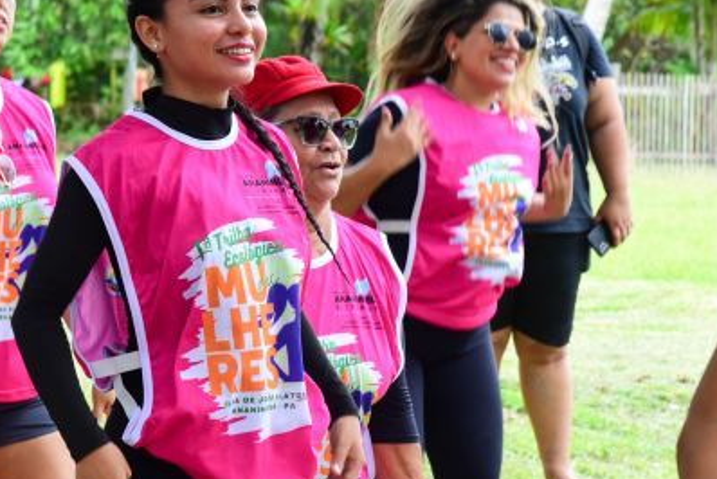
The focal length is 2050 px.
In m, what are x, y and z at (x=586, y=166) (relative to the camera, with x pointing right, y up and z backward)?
(0.97, 0.31, -8.81)

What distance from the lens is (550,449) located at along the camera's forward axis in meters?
8.83

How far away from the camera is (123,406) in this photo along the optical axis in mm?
3960

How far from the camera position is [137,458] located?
12.8 feet

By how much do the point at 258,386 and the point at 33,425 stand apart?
1.35 metres

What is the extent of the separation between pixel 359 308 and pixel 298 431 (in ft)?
2.80

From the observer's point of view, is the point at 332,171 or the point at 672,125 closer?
the point at 332,171

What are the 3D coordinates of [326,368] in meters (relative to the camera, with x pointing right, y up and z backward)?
(-0.06, -0.26, -4.14)

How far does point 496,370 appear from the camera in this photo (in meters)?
6.39

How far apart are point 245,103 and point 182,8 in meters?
0.54

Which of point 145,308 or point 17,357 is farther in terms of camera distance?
point 17,357

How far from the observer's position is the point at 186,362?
3889 mm

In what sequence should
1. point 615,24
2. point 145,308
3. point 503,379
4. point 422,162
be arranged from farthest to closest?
point 615,24
point 503,379
point 422,162
point 145,308

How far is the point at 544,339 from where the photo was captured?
337 inches

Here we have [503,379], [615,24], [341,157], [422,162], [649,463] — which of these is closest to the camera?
[341,157]

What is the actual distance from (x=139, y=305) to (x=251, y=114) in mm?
542

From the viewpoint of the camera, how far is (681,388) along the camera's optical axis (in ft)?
37.5

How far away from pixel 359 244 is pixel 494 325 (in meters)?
3.60

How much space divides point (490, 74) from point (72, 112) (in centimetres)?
3158

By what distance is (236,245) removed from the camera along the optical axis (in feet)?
12.9

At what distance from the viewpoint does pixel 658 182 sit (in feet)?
98.4

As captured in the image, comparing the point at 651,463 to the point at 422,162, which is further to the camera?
the point at 651,463

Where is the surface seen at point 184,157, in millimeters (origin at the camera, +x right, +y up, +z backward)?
(-338, 159, -3983)
